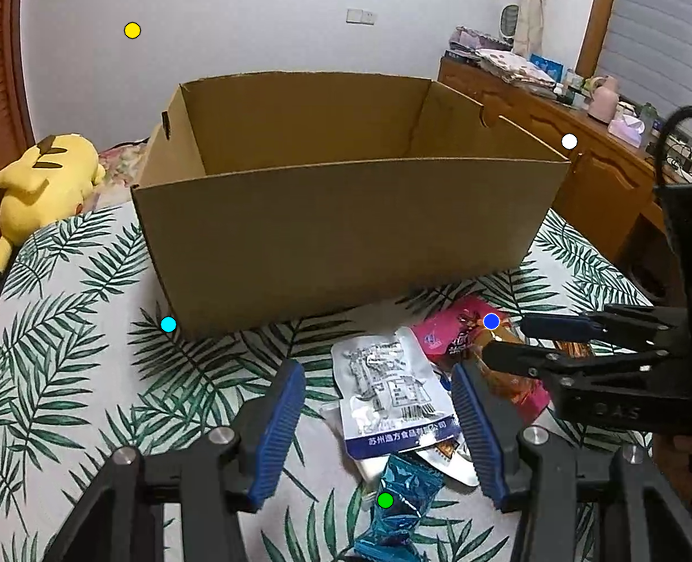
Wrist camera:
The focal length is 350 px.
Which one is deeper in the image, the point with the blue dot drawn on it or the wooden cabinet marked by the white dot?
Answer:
wooden cabinet marked by the white dot
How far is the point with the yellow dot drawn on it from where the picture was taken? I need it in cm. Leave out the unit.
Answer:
116.1
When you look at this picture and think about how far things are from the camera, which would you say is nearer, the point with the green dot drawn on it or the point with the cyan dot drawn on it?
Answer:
point with the green dot drawn on it
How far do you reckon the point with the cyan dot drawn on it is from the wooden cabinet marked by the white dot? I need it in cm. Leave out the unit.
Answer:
159.6
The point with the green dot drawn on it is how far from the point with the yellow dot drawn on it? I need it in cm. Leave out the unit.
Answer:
205.4
